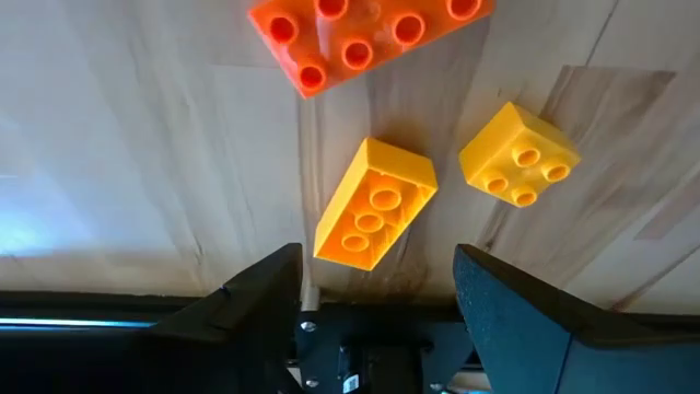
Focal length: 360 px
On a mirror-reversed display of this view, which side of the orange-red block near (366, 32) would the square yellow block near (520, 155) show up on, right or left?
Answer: left
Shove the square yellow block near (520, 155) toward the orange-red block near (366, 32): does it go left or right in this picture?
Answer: left
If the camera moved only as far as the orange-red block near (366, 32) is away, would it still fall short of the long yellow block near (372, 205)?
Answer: yes
